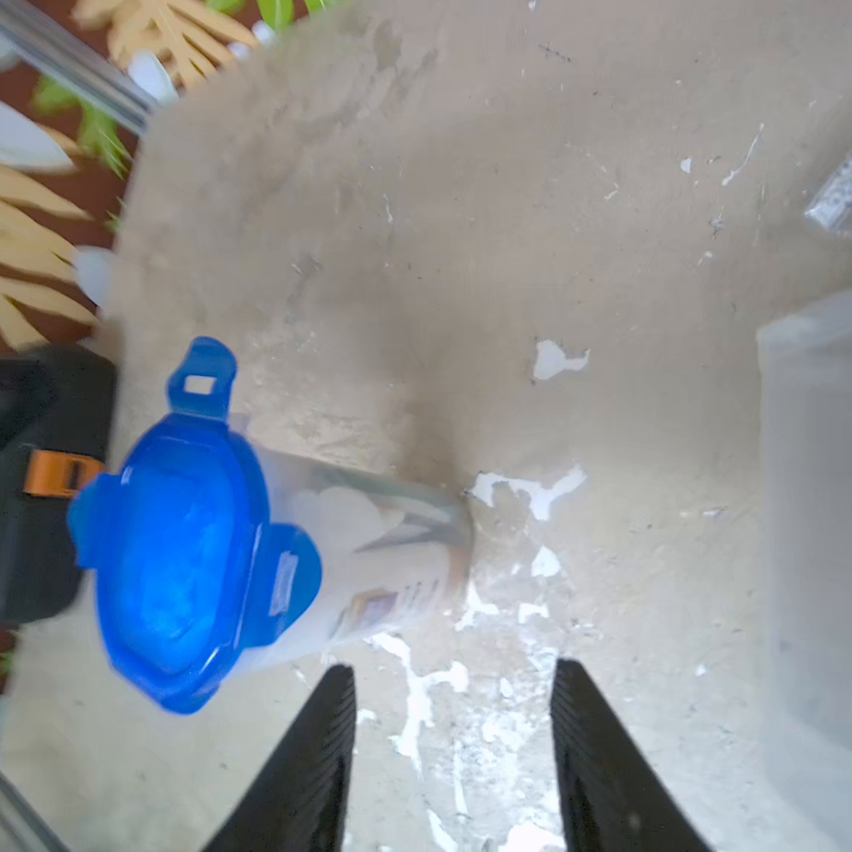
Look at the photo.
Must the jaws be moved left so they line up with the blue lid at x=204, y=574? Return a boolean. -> true
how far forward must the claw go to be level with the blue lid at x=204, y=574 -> approx. 1.9 inches
